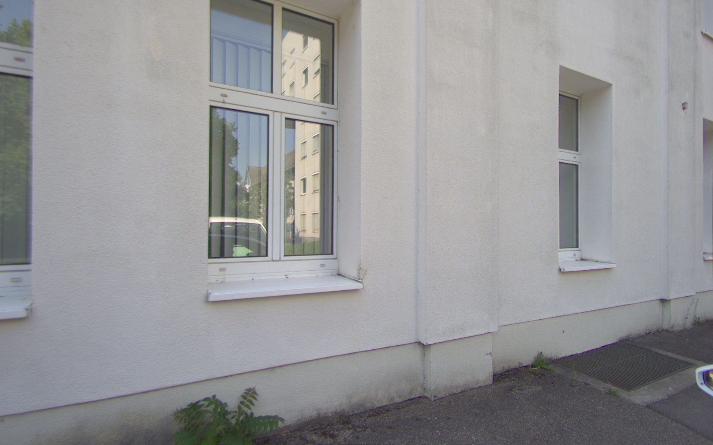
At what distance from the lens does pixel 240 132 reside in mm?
3390

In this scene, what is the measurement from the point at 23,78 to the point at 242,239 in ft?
6.00

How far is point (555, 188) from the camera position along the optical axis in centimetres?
546

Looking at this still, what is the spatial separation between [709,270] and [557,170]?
12.5 ft

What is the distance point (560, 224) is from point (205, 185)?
4883 mm

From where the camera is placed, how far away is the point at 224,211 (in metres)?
3.33

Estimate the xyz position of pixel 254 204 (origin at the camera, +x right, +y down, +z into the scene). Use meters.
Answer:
(-0.98, -0.19, 3.40)

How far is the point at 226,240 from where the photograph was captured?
10.9 ft

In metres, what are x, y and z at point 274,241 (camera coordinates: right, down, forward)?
(-0.70, 0.13, 3.02)

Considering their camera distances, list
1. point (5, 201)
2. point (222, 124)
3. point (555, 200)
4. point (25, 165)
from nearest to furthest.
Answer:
point (25, 165) → point (5, 201) → point (222, 124) → point (555, 200)

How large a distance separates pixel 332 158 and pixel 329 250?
2.60 ft

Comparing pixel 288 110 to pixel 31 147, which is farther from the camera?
pixel 288 110

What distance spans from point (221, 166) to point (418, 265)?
1.95 metres

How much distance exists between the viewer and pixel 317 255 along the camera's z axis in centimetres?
321

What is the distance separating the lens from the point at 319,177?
12.4 ft

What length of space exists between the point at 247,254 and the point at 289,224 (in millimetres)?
523

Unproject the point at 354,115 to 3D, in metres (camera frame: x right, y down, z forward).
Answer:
(-0.04, -0.85, 2.94)

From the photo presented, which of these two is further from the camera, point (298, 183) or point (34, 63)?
point (298, 183)

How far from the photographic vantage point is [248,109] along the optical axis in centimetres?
303

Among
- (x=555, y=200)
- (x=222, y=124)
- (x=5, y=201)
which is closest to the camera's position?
(x=5, y=201)

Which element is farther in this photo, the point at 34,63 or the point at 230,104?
the point at 230,104

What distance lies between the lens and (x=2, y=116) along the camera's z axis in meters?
2.54

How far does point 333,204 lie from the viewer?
3299 millimetres
